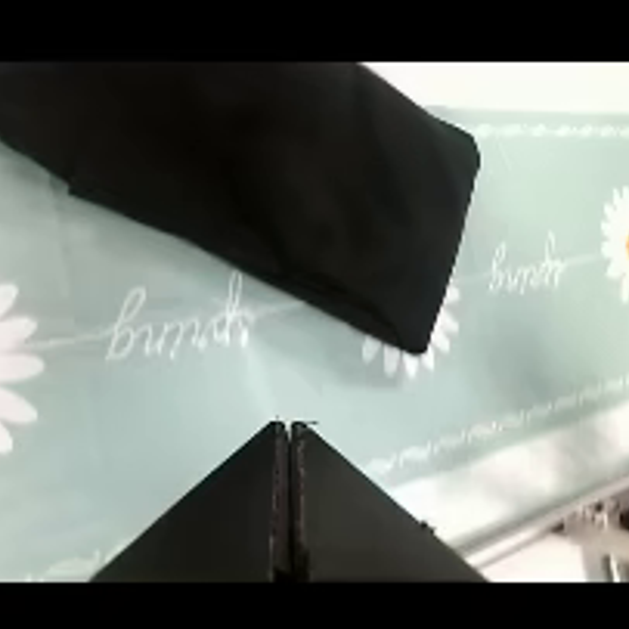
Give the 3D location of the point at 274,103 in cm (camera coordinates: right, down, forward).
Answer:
(-2.4, -12.5, 44.4)

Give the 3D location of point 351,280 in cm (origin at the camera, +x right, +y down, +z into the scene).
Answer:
(2.4, -2.2, 47.7)

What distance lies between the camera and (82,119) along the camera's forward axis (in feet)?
1.306

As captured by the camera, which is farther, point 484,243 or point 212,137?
point 484,243

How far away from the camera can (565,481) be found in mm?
605

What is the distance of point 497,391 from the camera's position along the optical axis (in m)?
0.574

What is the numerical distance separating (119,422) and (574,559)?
15.49 inches

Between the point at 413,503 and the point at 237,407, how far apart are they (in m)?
0.152

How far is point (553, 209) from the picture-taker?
2.131 ft

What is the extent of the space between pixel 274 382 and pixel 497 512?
21.6cm

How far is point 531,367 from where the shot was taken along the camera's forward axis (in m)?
0.601

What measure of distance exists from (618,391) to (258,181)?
1.329 feet

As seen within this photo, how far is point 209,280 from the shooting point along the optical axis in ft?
1.452

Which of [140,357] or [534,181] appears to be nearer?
[140,357]

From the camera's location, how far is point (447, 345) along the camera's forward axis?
1.805 ft

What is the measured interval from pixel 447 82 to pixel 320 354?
0.839ft

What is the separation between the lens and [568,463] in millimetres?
612

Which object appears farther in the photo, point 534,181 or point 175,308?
point 534,181

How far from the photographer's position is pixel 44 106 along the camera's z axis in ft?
1.274

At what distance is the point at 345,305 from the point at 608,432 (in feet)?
1.002

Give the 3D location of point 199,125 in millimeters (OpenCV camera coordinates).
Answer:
(-65, -108, 426)
